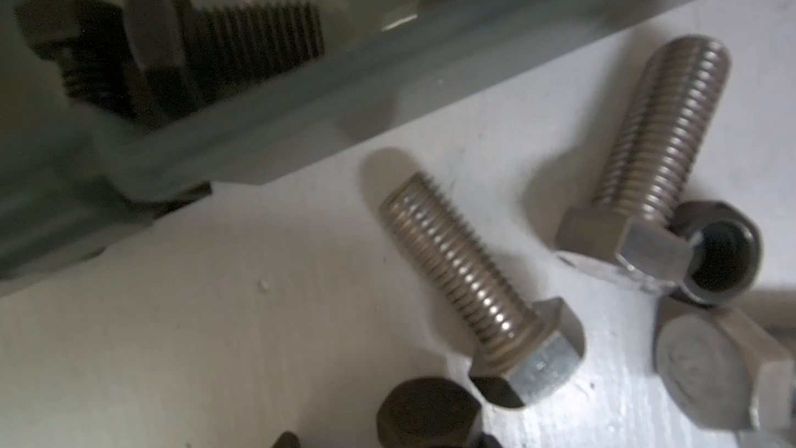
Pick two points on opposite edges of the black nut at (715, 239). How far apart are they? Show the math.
Actual size ~ 2.2 cm
Edges: (714, 200), (719, 305)
Size in the image = sqrt((719 - 714)**2 + (305 - 200)**2) = 105 px
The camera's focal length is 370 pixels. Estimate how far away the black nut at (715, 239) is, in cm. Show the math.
Distance = focal length * actual size / size in the image = 370 * 2.2 / 105 = 7.8 cm
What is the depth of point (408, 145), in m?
0.088
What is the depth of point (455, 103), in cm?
8.7
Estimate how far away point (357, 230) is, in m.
0.091
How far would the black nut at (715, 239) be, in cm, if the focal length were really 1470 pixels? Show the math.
Distance = focal length * actual size / size in the image = 1470 * 2.2 / 105 = 30.8 cm
